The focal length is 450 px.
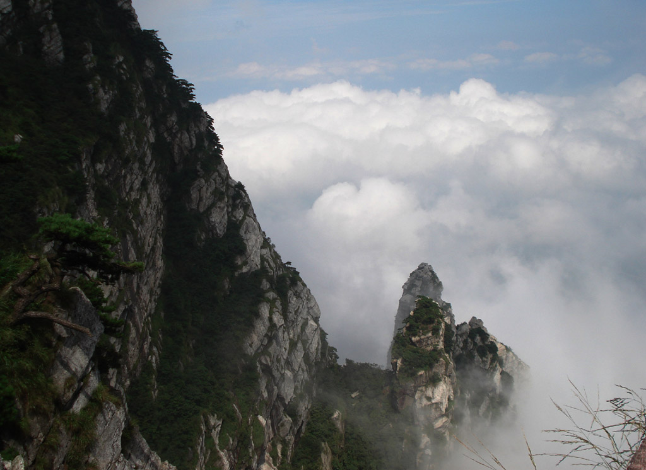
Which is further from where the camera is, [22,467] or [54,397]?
[54,397]

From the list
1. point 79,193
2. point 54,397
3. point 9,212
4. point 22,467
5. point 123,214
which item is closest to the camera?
point 22,467

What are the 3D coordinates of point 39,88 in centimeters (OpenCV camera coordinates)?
(-3434, -1776, 5478)

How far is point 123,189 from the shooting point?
6231 centimetres

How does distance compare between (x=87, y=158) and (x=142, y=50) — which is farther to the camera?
(x=142, y=50)

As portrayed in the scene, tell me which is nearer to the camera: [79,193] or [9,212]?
[9,212]

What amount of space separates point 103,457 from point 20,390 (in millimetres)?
6714

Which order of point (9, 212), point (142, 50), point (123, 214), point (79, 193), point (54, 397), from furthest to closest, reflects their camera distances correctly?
point (142, 50) → point (123, 214) → point (79, 193) → point (9, 212) → point (54, 397)

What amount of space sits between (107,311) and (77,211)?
26.9 meters

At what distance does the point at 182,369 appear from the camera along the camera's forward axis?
69.1m

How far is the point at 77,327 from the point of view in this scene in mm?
22016

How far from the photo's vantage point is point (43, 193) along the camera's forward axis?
44031 millimetres

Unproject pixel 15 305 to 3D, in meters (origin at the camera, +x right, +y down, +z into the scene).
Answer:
(-14.09, 3.25, 20.72)

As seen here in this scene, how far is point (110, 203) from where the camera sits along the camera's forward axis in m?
56.9

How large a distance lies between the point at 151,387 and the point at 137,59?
53.2 meters

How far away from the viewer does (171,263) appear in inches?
3054

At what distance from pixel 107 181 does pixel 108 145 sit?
15.0ft

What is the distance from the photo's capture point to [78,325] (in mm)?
22906

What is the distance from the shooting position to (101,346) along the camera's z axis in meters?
27.2

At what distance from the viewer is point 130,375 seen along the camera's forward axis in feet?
192

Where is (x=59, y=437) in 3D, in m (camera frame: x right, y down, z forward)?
(-12.13, 9.34, 20.83)

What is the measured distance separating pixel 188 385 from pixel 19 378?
50.0 m

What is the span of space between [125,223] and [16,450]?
45.2 metres
